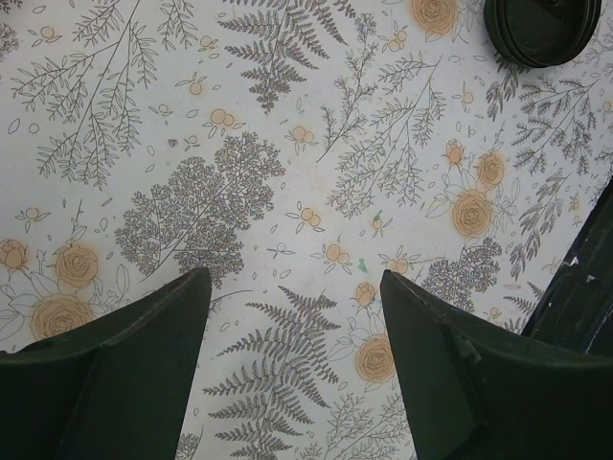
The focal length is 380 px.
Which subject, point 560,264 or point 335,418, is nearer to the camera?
point 335,418

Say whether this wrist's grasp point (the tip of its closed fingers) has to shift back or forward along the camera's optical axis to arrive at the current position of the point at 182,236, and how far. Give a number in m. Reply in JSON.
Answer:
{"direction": "forward", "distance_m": 0.119}

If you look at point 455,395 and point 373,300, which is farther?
point 373,300

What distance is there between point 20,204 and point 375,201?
251mm

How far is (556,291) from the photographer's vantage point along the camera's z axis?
351 mm

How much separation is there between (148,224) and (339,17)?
0.685 ft

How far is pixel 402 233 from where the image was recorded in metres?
0.308

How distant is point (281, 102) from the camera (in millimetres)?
277

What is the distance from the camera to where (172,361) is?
108 mm

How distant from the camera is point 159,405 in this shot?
0.098 m

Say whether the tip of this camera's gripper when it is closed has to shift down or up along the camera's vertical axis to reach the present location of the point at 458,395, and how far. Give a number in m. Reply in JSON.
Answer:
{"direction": "down", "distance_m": 0.017}

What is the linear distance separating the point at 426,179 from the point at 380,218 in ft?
0.168

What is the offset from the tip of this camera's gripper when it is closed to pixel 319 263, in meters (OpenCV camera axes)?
(0.017, 0.005, 0.144)

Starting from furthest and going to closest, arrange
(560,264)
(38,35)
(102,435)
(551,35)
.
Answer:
(560,264) > (551,35) > (38,35) > (102,435)

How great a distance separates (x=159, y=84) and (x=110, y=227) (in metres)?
0.104

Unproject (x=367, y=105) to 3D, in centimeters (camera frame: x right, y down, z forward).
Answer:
(5.3, -10.0, 29.3)

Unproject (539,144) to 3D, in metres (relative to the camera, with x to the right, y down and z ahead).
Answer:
(0.215, -0.080, 0.332)

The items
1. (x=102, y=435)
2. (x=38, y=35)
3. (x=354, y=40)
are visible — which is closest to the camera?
(x=102, y=435)

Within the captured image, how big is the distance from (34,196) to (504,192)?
0.364 metres

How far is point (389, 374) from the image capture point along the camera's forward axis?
314mm

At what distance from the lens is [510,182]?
0.328m

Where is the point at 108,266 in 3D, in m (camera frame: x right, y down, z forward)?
(-0.132, 0.023, 0.259)

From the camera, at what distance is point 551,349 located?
76mm

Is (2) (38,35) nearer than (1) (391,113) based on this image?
Yes

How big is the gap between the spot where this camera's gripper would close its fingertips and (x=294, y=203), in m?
0.142

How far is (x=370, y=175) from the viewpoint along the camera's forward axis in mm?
297

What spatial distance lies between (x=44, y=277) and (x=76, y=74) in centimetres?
13.7
